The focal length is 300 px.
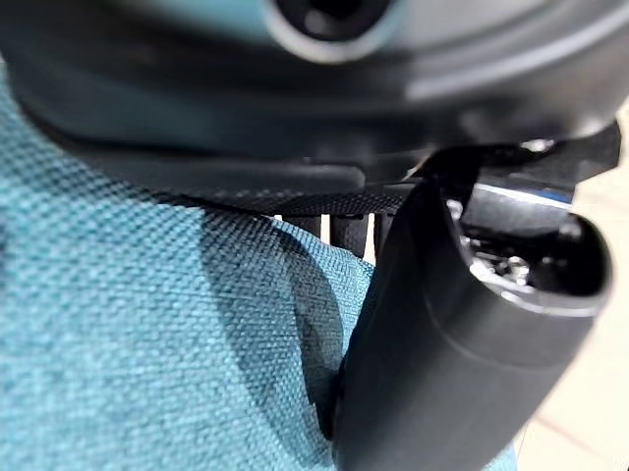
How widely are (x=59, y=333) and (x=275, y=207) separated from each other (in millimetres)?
51

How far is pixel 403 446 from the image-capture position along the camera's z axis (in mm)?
79

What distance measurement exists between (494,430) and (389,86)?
3.20 inches

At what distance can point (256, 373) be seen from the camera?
74 mm

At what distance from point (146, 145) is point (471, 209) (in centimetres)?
6.7

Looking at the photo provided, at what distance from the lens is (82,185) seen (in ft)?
0.204

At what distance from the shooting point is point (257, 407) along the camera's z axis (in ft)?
0.240

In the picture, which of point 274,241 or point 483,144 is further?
point 274,241

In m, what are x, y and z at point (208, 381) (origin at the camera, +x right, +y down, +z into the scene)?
(-0.027, 0.030, 0.068)

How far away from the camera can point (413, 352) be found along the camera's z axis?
0.069m

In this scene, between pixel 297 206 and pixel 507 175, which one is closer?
pixel 507 175

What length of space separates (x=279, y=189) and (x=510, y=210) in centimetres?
5.0

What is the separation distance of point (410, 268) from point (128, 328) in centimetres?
6.0

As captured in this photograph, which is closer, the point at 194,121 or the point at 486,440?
the point at 194,121

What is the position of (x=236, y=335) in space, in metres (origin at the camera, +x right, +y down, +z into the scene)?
(-0.023, 0.022, 0.073)

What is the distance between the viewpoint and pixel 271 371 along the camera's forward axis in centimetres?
7.6

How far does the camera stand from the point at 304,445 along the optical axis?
0.263 feet

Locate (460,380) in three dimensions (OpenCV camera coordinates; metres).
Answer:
(0.029, 0.029, 0.066)

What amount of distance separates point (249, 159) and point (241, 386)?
0.173ft

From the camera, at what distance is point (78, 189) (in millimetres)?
61

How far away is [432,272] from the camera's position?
62 millimetres
